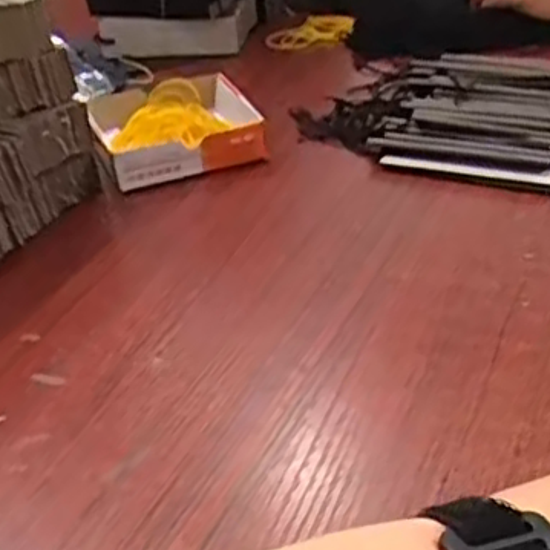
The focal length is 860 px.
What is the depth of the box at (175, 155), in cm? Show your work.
Opposite edges: (101, 148), (258, 110)
Physical size ≈ 12.1 cm
Size in the image = √((258 − 101)² + (148 − 110)²) = 162 px
Distance = focal length × physical size / size in the image = 860 × 12.1 / 162 = 64.2 cm
